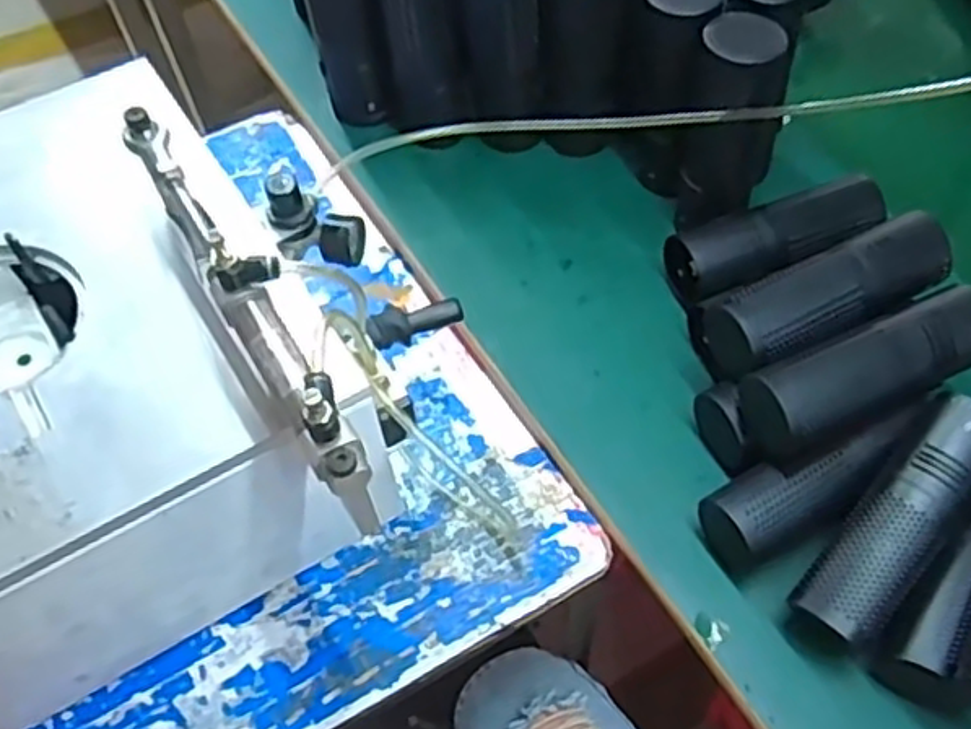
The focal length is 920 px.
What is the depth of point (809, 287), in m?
0.578
